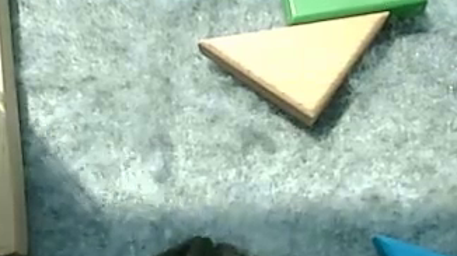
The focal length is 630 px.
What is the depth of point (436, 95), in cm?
16.1
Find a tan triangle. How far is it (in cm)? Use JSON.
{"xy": [295, 66], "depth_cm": 15.4}
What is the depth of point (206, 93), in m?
0.163
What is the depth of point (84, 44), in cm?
16.8
